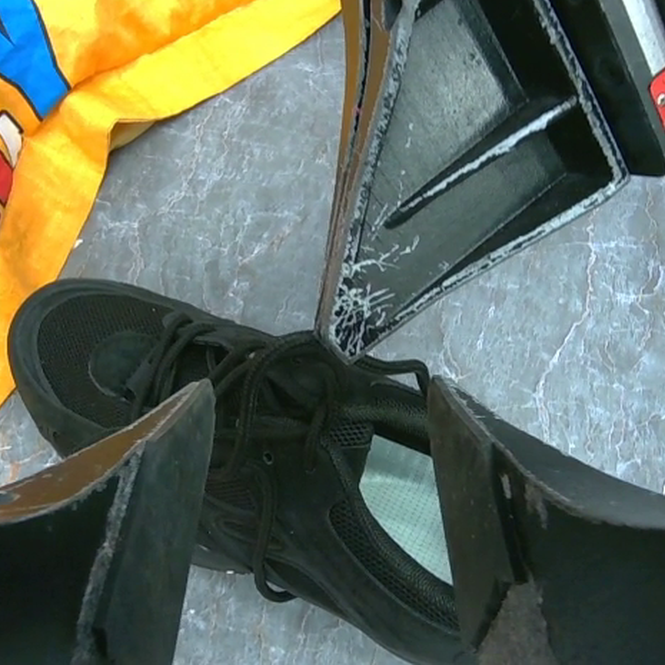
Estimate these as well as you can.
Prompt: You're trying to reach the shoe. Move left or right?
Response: I'd say left.

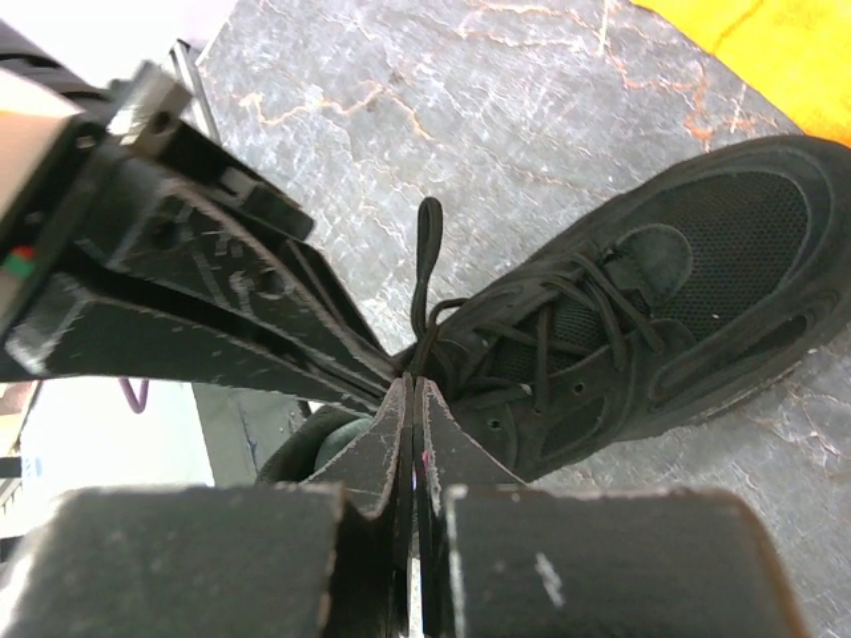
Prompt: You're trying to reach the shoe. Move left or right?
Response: I'd say right.

